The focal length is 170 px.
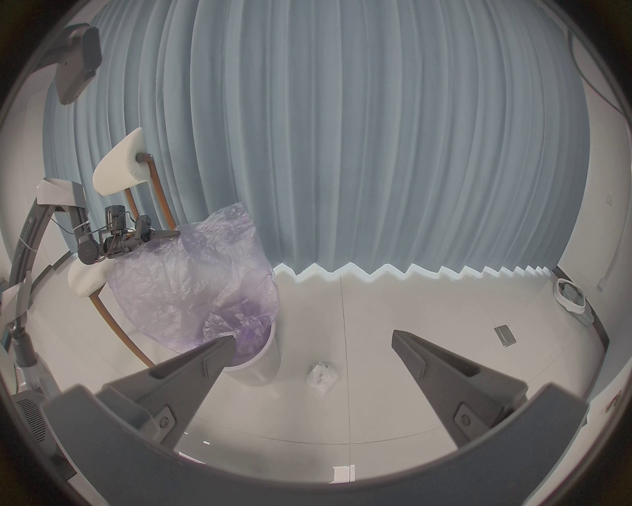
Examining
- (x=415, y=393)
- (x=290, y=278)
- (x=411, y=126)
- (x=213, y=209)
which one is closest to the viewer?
(x=415, y=393)

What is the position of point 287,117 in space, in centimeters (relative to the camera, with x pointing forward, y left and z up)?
(48.9, 9.5, 47.0)

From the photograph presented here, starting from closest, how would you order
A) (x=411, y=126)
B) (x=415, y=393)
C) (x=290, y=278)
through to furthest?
(x=415, y=393), (x=411, y=126), (x=290, y=278)

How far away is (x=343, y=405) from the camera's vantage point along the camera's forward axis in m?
0.397

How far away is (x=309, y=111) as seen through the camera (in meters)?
0.522

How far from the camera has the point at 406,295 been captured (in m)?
0.736

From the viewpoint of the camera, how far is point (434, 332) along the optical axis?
0.567m

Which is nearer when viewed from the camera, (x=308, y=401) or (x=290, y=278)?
(x=308, y=401)

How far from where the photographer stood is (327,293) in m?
0.781

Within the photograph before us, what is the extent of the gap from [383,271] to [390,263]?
61 millimetres

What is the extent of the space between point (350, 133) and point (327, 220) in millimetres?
369

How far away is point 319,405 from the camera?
0.400 meters

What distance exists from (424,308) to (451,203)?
1.625ft

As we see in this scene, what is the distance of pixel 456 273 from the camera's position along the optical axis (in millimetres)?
827

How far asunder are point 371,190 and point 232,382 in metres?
0.898

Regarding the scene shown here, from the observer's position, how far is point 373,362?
50.3 centimetres

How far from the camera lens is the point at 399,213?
2.274ft

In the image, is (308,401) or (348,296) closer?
(308,401)

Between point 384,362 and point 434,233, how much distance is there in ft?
2.109

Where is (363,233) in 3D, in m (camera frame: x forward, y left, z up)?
(0.806, -0.231, 0.102)

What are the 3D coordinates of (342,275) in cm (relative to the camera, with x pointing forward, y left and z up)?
(87.9, -14.2, -10.7)

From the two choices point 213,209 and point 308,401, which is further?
point 213,209

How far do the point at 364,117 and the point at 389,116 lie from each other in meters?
0.096
